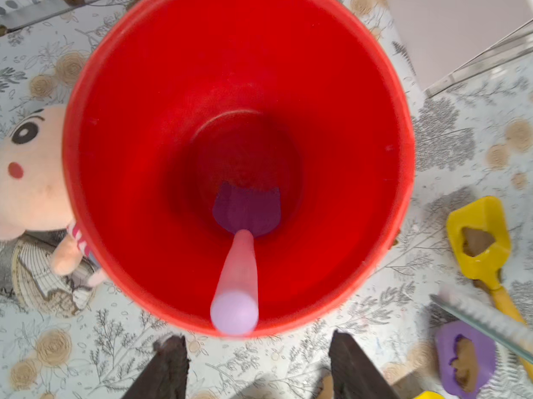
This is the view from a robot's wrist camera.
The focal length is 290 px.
To line the hand up with the bucket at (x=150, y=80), how far left or right, and how far up or down (metres)? Use signs: + is right and up. -> [-0.075, +0.056]
how far forward along the tool axis is the bucket relative to the finger tips
Use metres. -> 0.155
